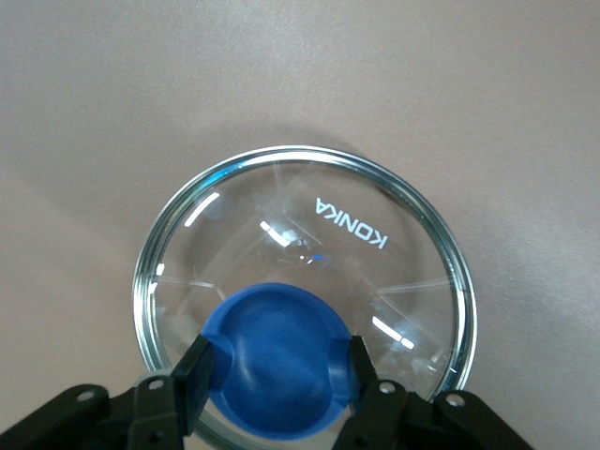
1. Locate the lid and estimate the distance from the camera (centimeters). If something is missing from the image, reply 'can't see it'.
(309, 225), 18.8 cm
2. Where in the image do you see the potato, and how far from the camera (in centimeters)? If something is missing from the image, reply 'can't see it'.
can't see it
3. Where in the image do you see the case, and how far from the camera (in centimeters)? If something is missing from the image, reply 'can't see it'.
can't see it
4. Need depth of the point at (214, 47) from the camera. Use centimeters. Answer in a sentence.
The depth is 19.5 cm.
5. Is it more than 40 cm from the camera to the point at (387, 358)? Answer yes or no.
no
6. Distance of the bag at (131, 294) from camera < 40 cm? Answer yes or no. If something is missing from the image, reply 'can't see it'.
can't see it
